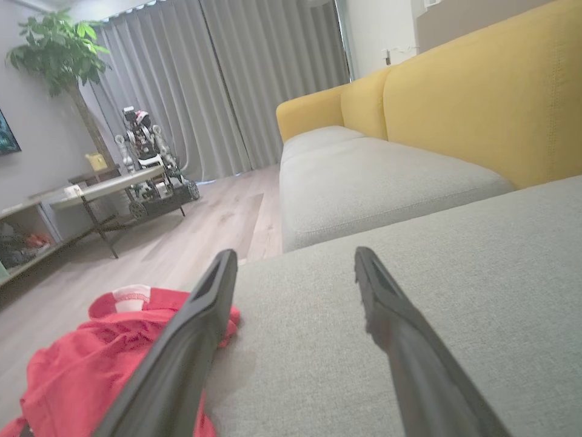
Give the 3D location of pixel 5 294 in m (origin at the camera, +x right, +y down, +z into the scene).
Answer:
(-1.844, 0.491, 1.857)

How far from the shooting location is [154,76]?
3345 millimetres

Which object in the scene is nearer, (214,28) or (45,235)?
(45,235)

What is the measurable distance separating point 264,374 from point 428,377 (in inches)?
10.51

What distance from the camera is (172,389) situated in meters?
0.06

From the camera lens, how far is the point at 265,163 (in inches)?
145.50

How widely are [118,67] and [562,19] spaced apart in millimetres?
3986

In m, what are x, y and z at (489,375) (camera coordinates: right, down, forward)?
(0.154, 0.122, 0.227)

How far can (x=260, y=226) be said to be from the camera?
5.755 feet

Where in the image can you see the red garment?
[82,371]

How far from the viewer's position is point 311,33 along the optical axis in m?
3.27

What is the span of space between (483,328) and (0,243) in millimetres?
2504

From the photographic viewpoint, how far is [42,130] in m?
2.44

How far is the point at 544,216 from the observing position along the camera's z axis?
39.1 centimetres

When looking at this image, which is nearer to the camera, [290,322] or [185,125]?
[290,322]

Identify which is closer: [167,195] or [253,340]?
[253,340]

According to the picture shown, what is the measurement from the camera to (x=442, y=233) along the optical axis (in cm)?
42.6

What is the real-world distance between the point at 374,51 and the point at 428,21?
0.93 meters
